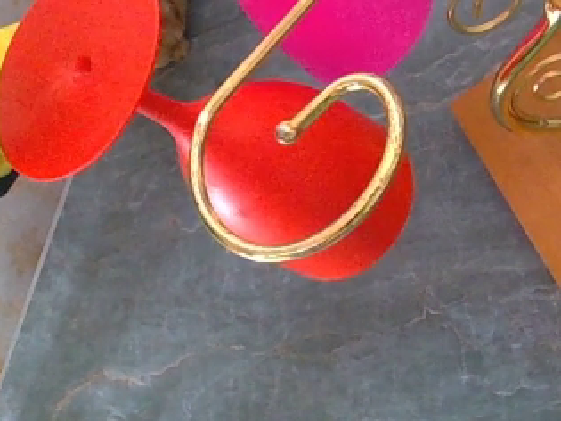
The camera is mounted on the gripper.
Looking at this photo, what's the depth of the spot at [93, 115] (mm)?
209 millimetres

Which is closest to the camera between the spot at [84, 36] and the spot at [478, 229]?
the spot at [84, 36]

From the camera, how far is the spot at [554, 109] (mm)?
463 millimetres

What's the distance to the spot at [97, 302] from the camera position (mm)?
686 millimetres

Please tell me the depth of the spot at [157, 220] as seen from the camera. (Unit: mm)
671 millimetres

